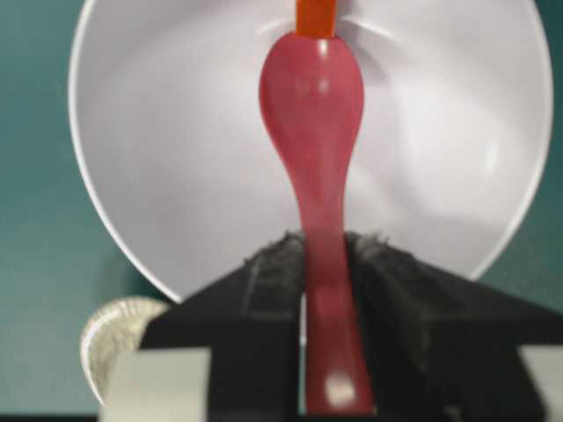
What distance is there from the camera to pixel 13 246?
281 mm

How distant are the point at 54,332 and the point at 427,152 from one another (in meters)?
0.206

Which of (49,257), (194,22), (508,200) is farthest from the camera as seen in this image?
(49,257)

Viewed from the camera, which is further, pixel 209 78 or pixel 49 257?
pixel 49 257

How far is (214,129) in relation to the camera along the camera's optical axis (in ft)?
0.762

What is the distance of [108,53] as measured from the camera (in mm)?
191

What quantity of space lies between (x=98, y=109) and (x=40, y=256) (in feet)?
0.385

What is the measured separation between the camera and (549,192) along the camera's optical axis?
249 mm

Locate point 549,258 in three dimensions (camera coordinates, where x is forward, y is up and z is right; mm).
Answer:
(258, -18, 123)

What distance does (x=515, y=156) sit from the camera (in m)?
0.188

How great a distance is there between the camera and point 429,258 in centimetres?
20.8

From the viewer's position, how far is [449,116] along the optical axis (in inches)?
8.43

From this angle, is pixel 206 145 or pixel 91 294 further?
pixel 91 294

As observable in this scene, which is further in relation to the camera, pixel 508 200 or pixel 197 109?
pixel 197 109

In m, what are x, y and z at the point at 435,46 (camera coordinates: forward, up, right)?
(0.209, 0.063, 0.058)

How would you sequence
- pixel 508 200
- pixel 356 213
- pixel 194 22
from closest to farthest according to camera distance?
pixel 508 200 → pixel 194 22 → pixel 356 213

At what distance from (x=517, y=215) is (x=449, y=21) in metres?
0.071

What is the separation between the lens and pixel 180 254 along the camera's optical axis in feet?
0.701

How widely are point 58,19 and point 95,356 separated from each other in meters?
0.152

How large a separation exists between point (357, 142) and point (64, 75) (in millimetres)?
131

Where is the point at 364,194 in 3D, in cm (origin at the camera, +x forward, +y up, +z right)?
(23.7, 1.0, 3.6)

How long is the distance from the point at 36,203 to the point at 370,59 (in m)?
0.168

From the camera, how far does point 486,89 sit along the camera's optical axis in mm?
197
